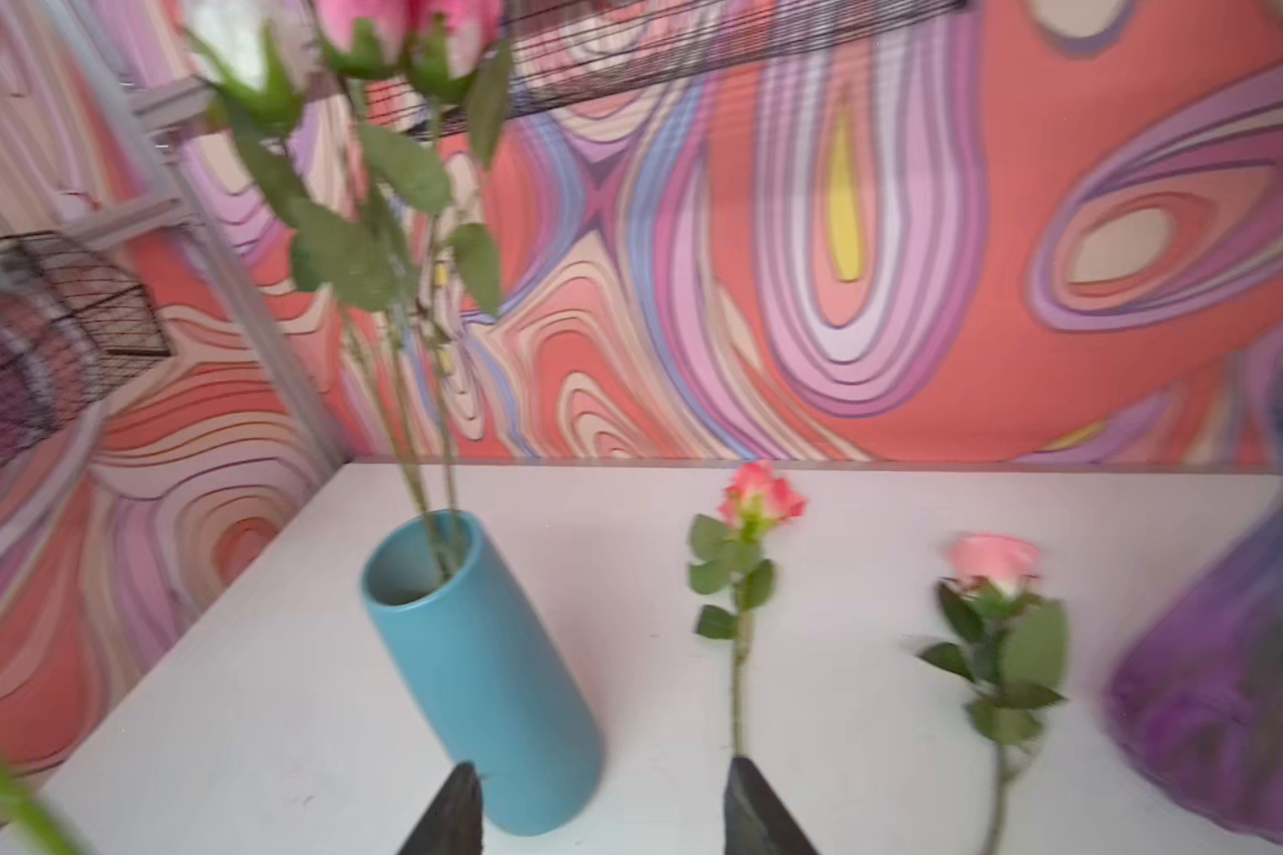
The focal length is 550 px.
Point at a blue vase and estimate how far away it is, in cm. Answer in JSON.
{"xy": [485, 672], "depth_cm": 29.3}
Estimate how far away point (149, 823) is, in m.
0.465
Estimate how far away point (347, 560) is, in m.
0.674
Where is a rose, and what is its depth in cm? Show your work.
Location: (371, 60)
Opposite edges: (320, 33), (405, 33)
Apparent span = 405 - 320 = 85 px
Actual span ≈ 3.6 cm
Depth = focal length × actual span / apparent span = 550 × 3.6 / 85 = 23.3 cm
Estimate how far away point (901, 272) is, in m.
0.490
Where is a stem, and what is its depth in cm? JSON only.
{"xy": [1002, 768], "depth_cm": 34.0}
